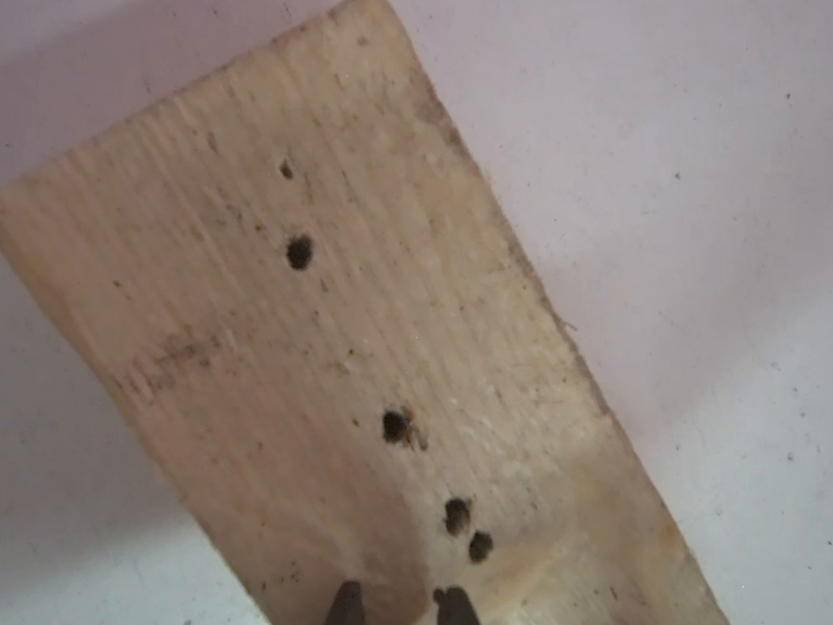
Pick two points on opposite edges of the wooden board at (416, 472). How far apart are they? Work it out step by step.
Physical size ≈ 8.1 cm
Opposite edges: (235, 572), (590, 377)
Apparent size = √((590 - 235)² + (572 - 377)²) = 405 px
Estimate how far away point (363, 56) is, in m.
0.102
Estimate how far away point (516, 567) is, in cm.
11.0
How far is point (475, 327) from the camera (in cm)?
10.9
